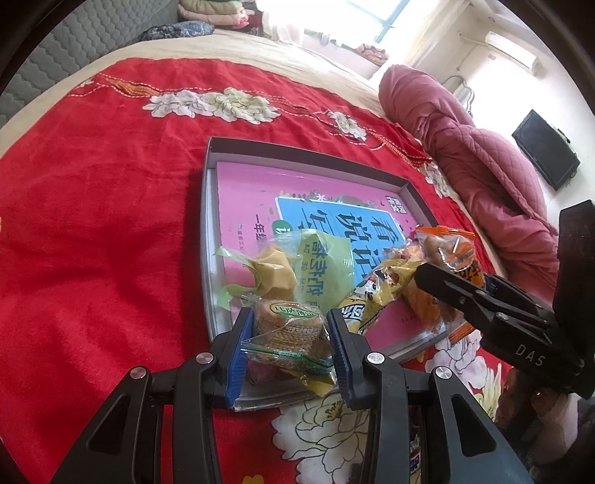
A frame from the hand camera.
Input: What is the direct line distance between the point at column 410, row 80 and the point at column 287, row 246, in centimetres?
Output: 81.0 cm
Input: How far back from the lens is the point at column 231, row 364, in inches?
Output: 3.0 in
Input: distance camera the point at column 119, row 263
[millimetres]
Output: 127 mm
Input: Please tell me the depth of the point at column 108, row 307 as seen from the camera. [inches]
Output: 4.3 in
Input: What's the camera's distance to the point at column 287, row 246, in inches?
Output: 6.1 in
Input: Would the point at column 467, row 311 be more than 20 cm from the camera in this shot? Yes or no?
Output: No
